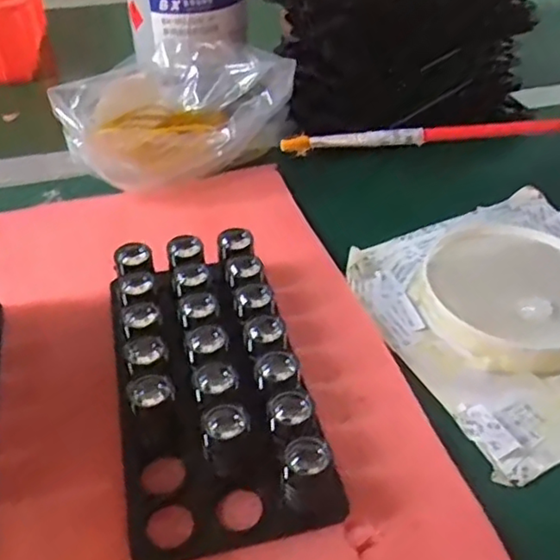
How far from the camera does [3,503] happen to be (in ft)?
0.97

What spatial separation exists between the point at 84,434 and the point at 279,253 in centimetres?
18.1

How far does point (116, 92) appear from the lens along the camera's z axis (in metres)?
0.50

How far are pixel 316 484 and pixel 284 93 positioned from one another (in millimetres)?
314

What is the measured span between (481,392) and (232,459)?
15.1 centimetres

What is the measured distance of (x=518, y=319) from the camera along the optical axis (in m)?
0.38

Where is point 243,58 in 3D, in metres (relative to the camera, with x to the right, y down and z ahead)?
(-0.029, -0.176, 0.496)

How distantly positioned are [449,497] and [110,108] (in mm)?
382

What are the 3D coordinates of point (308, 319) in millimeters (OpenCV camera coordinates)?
(18, 24, 387)

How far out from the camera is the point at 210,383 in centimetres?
30.9

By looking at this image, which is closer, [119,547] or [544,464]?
[119,547]

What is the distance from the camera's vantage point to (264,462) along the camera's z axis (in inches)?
12.14

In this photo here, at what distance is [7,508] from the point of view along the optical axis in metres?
0.29

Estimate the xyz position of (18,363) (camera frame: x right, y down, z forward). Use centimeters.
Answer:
(-15.2, 4.9, 36.6)

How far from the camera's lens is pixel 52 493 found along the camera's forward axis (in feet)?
0.99

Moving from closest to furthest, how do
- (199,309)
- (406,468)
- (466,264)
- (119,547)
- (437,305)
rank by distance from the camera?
(119,547) < (406,468) < (199,309) < (437,305) < (466,264)

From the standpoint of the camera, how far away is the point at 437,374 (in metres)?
0.37

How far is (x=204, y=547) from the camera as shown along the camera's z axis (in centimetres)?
28.2

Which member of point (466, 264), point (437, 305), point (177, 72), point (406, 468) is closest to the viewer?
point (406, 468)

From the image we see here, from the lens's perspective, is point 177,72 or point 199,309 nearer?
point 199,309

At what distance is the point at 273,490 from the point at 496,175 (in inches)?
13.17

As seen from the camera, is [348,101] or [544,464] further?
[348,101]

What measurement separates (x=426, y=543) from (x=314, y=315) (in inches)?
5.92
